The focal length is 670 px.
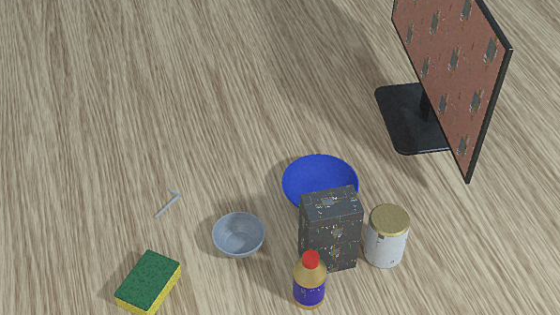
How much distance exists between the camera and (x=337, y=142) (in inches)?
57.39

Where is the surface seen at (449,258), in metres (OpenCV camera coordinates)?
(0.323, 0.192, 1.256)

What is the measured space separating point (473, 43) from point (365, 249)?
423mm

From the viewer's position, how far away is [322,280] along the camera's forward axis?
1.126 metres

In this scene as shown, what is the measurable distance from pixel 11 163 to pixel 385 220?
2.608 ft

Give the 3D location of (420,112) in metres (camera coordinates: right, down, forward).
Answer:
(0.322, -0.104, 1.510)

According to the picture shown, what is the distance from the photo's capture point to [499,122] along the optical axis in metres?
1.502

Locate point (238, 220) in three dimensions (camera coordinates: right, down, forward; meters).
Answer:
(-0.079, 0.123, 1.291)

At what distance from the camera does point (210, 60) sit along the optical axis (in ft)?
5.396

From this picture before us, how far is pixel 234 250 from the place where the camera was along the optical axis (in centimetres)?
126.4

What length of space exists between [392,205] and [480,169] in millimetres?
310

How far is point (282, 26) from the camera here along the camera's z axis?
1.738 meters

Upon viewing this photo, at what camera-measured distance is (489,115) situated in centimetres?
113.7

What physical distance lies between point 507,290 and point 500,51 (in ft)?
1.462

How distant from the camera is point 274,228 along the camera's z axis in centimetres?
130.4

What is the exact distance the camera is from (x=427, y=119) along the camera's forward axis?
147.8 centimetres
